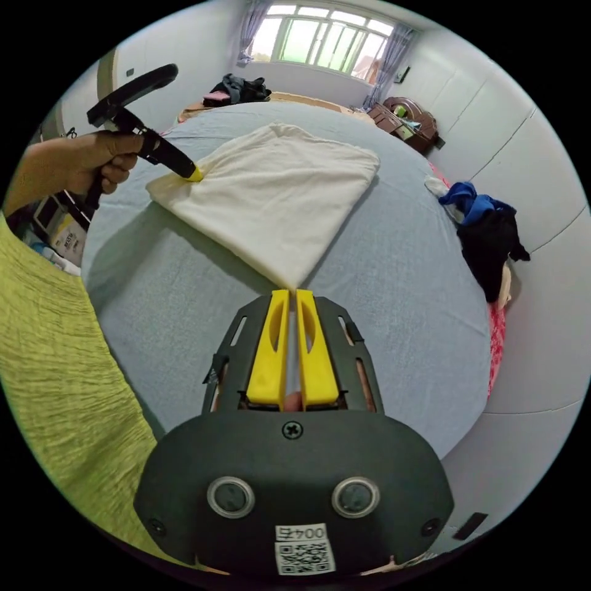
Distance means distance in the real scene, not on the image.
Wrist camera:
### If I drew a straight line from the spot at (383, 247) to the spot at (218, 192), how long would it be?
Approximately 331 millimetres.

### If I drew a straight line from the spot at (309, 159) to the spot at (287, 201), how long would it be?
Approximately 195 millimetres.

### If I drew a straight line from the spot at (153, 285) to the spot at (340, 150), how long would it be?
Approximately 599 millimetres.

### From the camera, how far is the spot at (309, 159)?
Approximately 356 millimetres.

